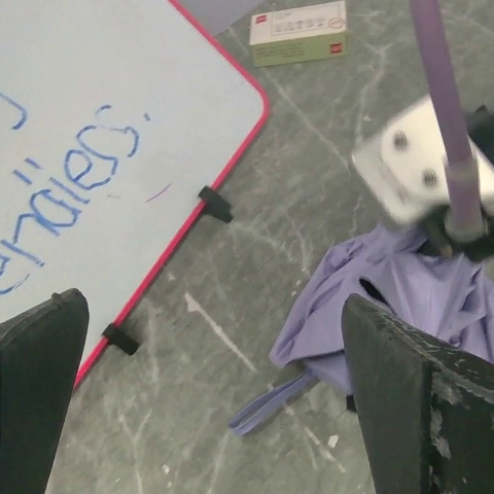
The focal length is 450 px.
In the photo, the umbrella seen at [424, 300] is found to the right of the gripper.
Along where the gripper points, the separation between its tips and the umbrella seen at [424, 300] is 0.075 m.
